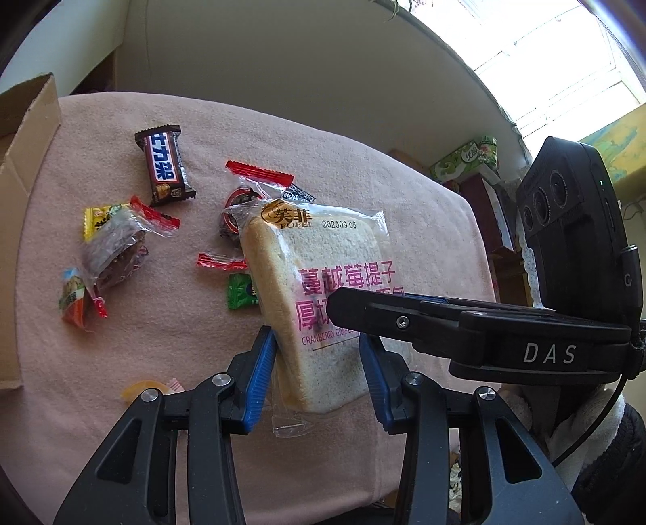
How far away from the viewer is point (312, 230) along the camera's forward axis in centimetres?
12.2

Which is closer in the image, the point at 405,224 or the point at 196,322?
the point at 196,322

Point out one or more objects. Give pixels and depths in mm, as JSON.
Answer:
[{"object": "pink cloth-covered counter", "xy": [202, 343], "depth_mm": 146}]

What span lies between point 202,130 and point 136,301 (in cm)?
16.1

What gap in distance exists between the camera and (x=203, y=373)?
0.139 meters

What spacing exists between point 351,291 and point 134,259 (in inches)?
5.06

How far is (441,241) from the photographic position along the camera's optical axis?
0.316m

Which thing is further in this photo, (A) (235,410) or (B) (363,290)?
(B) (363,290)

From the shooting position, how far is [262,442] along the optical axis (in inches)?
5.55

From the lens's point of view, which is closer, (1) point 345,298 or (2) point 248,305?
(1) point 345,298

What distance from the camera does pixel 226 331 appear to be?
15.7 centimetres

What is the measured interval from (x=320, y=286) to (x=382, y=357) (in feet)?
0.148

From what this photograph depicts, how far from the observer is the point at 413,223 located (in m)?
0.292

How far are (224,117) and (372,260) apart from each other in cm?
20.1

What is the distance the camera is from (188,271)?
0.155 meters

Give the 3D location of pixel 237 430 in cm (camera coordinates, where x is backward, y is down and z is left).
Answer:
(-6.4, 5.2, 2.6)

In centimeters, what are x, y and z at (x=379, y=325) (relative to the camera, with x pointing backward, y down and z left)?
(-9.4, 2.3, -2.4)

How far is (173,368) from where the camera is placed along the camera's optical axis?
0.428 feet
